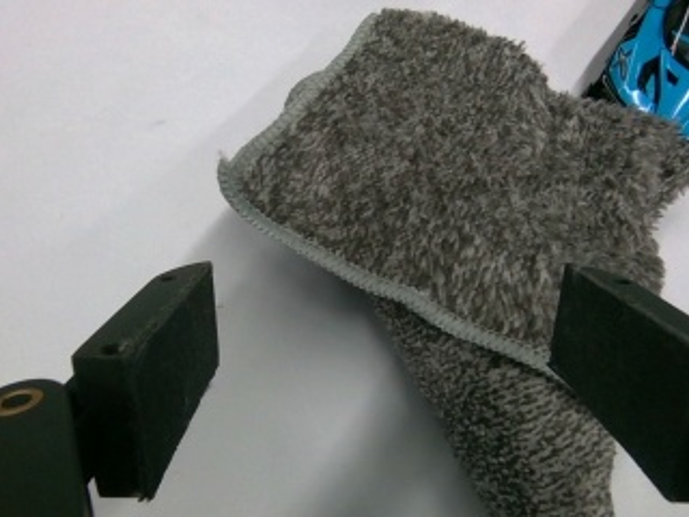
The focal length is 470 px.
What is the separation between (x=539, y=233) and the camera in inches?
5.41

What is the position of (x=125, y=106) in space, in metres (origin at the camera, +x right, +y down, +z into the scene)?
(-0.098, -0.068, 0.209)

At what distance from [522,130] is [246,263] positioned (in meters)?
0.111

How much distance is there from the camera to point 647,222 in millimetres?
150

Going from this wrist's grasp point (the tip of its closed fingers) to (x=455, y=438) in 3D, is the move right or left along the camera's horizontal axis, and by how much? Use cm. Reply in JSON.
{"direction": "right", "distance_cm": 2.2}

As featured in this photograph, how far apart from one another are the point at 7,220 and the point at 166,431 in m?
0.156

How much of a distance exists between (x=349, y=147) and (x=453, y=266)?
2.11 inches

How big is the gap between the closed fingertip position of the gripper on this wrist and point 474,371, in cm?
3.6

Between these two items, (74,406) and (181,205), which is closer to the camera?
(74,406)

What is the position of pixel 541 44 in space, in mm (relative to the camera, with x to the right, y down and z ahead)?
(98, -106, 231)

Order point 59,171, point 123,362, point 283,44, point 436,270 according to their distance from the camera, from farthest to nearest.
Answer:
point 283,44
point 59,171
point 436,270
point 123,362

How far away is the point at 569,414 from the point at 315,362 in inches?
3.11

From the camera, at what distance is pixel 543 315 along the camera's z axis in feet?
0.410

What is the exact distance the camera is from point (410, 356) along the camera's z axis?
0.141m

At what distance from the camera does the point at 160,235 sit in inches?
7.12

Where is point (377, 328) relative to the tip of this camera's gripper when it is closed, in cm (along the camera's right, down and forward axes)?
(0.2, 1.7, 5.1)

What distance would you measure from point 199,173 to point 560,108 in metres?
0.146

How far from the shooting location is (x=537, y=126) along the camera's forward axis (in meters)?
0.169

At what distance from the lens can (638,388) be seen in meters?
0.073

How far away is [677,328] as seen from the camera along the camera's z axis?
0.220 feet

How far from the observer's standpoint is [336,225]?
0.142 meters

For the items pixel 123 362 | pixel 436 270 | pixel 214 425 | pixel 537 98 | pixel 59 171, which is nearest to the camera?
pixel 123 362

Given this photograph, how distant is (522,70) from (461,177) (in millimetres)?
61

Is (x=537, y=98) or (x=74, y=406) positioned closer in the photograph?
(x=74, y=406)

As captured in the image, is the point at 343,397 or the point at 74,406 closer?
the point at 74,406

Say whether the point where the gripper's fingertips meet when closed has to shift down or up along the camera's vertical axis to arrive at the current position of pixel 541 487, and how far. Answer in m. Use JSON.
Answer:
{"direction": "down", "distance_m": 0.049}

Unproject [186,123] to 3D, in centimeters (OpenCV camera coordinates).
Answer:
(-6.9, -5.9, 20.5)
